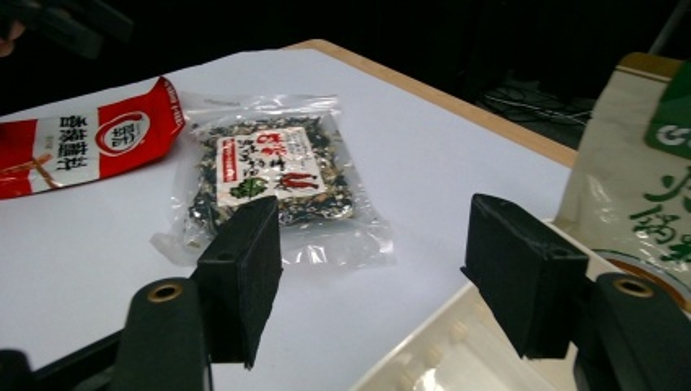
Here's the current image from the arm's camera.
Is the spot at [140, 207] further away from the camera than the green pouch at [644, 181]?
yes
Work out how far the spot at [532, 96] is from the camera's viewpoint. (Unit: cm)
193.4 cm
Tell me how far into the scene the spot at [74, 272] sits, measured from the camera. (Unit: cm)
28.2 cm
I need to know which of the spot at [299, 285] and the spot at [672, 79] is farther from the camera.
the spot at [299, 285]
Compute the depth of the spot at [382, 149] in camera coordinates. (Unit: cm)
41.1 cm
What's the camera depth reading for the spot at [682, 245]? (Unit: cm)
19.8 cm
